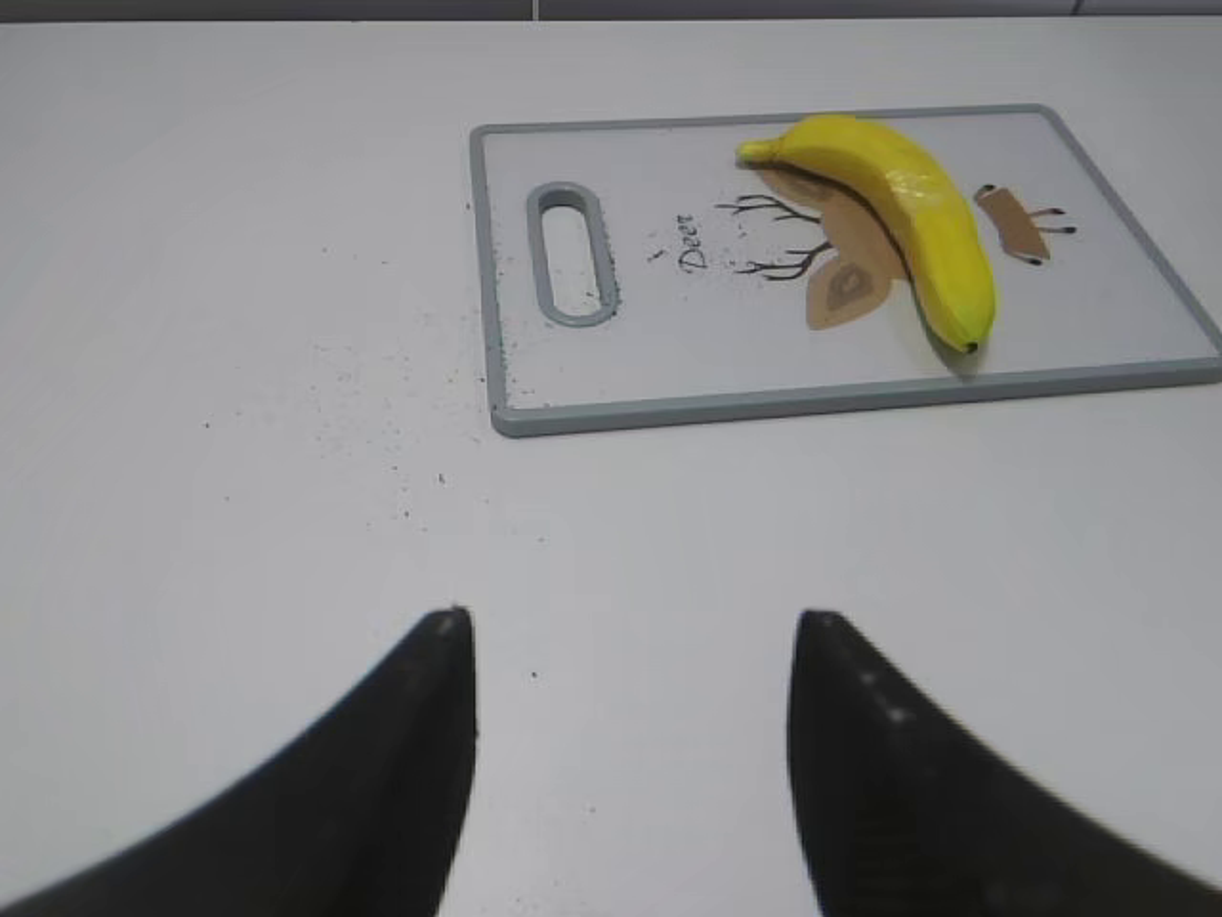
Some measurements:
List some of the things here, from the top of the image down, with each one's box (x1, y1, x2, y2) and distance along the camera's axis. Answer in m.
1. white cutting board: [472, 105, 1222, 436], 0.453 m
2. yellow banana: [737, 115, 997, 353], 0.456 m

